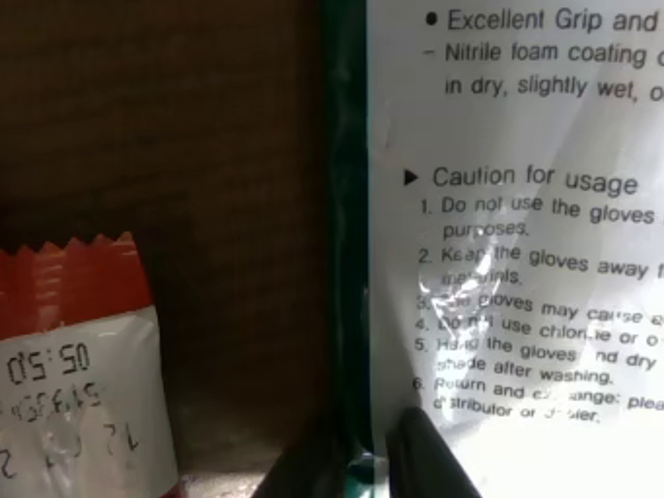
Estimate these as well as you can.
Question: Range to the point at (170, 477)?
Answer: 9 cm.

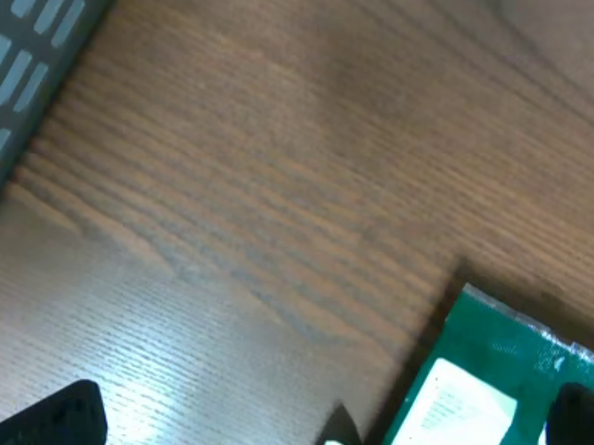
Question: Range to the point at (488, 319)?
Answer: 28 cm.

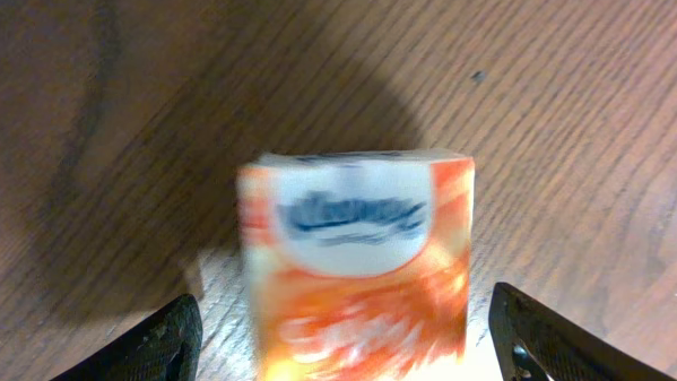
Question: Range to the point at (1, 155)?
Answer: 9 cm.

